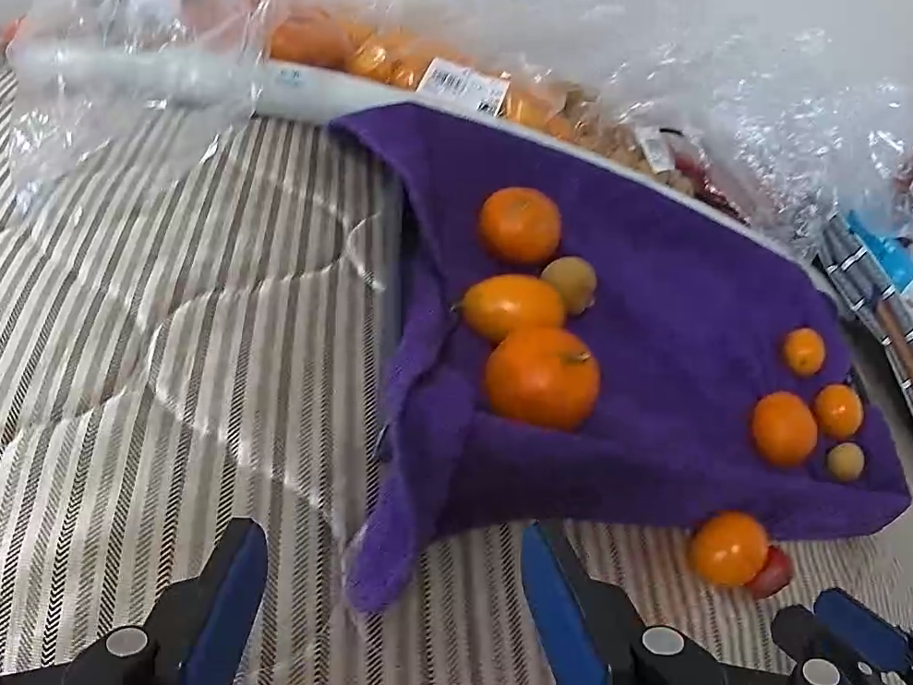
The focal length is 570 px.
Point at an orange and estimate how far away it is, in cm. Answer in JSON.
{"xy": [539, 372], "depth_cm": 18.8}
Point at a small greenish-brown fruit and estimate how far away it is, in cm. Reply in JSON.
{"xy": [575, 281], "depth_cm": 24.7}
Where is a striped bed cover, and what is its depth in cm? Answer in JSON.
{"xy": [11, 426], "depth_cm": 15.6}
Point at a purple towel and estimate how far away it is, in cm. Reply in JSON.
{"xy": [692, 314], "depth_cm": 29.5}
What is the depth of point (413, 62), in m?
0.35
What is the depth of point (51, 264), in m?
0.20
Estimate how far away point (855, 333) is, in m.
0.41
